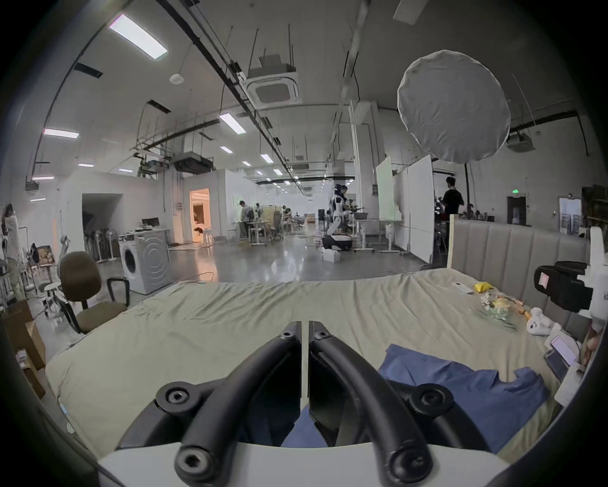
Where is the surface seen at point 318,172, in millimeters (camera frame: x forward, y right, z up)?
(7571, 608, 3150)

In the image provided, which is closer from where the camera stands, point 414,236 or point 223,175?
point 414,236

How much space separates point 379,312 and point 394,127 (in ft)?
25.317

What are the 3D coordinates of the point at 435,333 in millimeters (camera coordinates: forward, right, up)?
(458, 446, -304)

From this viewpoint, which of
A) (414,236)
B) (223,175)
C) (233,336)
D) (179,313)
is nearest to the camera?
(233,336)

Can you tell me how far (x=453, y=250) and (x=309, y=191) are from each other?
678.7 cm

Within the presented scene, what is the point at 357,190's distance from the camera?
18.855 feet

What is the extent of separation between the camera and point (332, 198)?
4.105 meters

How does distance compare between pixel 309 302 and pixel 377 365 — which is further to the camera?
pixel 309 302

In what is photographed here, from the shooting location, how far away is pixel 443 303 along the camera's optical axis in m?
0.622

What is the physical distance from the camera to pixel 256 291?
3.139ft

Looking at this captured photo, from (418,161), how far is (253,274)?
136.13 inches

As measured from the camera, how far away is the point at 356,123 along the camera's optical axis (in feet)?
14.040

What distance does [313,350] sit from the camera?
0.272 ft

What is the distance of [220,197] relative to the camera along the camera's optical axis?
262.34 inches

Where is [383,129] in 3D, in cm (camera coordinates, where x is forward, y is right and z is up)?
(559.3, 301.7, 441.1)

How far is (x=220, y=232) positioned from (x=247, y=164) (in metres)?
3.309

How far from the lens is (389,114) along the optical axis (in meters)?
5.497

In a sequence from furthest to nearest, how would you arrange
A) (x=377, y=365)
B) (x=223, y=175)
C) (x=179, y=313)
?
(x=223, y=175) > (x=179, y=313) > (x=377, y=365)

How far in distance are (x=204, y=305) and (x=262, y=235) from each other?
5.586 meters

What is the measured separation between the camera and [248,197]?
24.475 feet

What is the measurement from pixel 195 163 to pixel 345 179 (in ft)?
19.560

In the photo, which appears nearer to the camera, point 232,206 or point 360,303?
point 360,303
